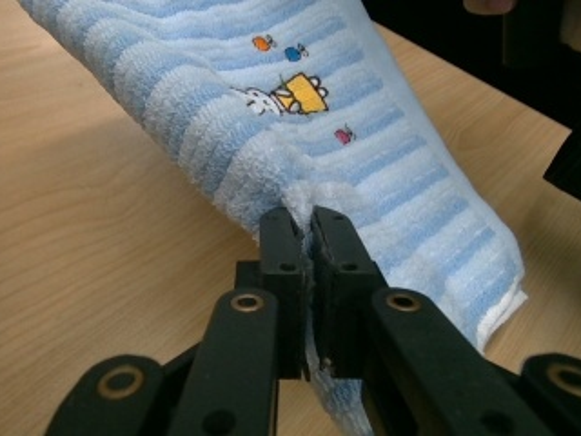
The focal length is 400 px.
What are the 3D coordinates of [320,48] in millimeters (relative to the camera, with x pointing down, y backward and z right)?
(-88, -205, 15)

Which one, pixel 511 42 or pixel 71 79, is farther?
pixel 71 79

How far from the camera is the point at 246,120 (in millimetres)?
125

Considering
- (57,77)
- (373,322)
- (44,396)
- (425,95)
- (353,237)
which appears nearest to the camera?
(373,322)

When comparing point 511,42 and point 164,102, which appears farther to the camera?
point 511,42

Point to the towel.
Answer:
(238,100)

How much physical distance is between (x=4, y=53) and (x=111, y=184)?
161 millimetres

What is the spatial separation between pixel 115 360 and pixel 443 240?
168 mm

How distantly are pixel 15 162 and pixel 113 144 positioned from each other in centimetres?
5.6

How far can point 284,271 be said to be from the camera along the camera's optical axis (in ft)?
0.259

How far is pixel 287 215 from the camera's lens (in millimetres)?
110

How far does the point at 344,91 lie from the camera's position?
201 mm

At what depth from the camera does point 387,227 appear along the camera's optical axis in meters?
0.182

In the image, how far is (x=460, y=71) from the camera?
392mm

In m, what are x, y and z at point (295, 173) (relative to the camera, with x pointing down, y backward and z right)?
(-0.014, -0.125, 0.001)

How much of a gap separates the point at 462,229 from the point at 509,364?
0.070 metres

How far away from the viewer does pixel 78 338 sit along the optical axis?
16.4cm

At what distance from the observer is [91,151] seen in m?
0.233
